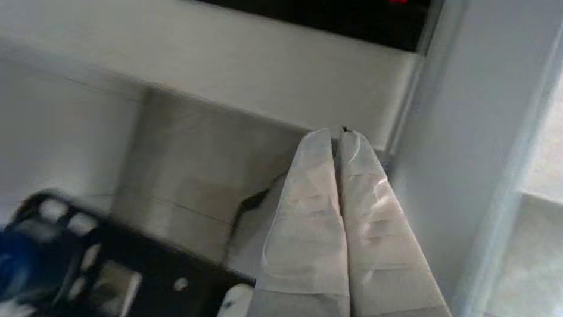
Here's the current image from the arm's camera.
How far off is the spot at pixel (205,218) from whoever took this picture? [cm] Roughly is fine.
about 125 centimeters
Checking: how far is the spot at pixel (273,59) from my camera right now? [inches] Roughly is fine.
about 16 inches
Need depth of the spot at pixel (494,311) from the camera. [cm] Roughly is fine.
about 109 centimeters
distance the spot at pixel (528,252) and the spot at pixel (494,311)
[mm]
about 199 millimeters
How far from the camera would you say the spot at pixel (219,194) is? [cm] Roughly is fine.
about 123 centimeters
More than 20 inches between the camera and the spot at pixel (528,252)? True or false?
true
